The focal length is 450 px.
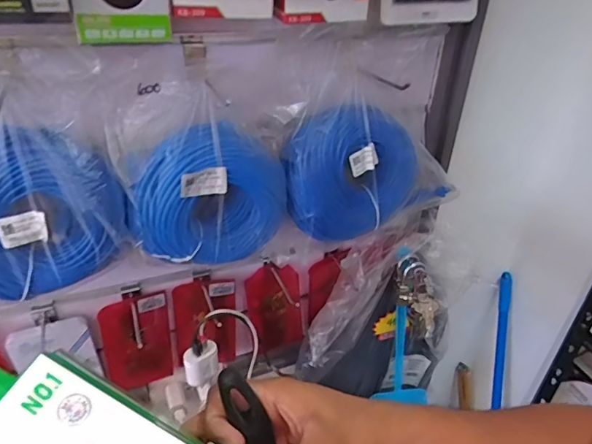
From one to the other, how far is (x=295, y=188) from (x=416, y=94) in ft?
0.70

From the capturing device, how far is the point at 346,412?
306 millimetres

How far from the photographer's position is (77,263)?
0.48 m

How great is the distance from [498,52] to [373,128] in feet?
0.57

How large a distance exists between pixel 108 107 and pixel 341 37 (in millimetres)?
260

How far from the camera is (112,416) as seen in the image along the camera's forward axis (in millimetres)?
237

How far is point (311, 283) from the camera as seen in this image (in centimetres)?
71.5

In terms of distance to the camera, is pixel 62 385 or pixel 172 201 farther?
pixel 172 201

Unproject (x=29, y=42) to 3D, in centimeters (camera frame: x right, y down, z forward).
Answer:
(-23.9, -16.1, 42.3)

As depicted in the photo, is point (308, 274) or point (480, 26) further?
point (308, 274)

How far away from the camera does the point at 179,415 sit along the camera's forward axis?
71.8cm

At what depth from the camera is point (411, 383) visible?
930 millimetres

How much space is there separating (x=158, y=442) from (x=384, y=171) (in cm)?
42.6

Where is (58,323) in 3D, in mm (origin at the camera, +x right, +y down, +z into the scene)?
(-294, 126, 582)

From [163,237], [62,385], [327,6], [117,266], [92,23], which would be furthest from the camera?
[117,266]

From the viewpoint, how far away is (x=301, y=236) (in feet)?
1.95

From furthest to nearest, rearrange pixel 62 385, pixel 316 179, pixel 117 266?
pixel 117 266 > pixel 316 179 > pixel 62 385

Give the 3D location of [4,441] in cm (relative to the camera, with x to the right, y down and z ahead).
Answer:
(-13.6, 10.3, 22.0)

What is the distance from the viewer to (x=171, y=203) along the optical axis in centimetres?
47.7

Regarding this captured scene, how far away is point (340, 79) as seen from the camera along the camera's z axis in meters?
0.52

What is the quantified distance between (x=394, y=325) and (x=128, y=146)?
528 millimetres

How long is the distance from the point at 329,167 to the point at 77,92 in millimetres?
272

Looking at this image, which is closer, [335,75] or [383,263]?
[335,75]
